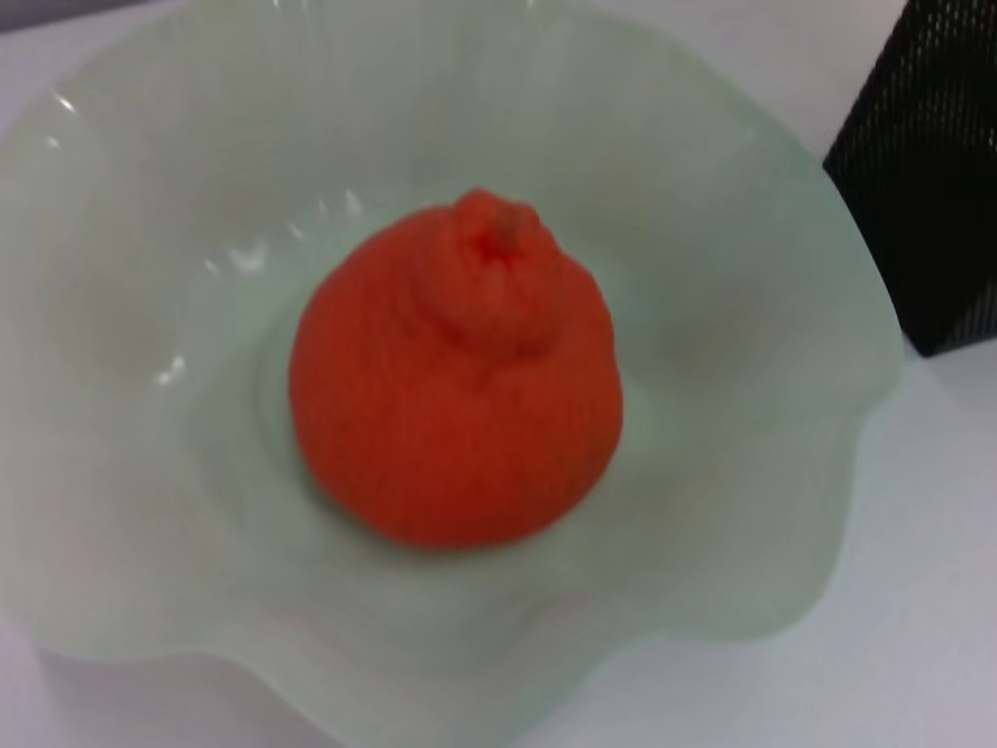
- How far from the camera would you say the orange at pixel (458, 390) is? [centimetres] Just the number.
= 21.4
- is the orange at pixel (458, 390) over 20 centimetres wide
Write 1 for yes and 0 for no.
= 0
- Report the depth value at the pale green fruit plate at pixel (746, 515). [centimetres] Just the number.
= 23.0
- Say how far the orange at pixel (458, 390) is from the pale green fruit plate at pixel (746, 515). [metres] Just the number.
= 0.077
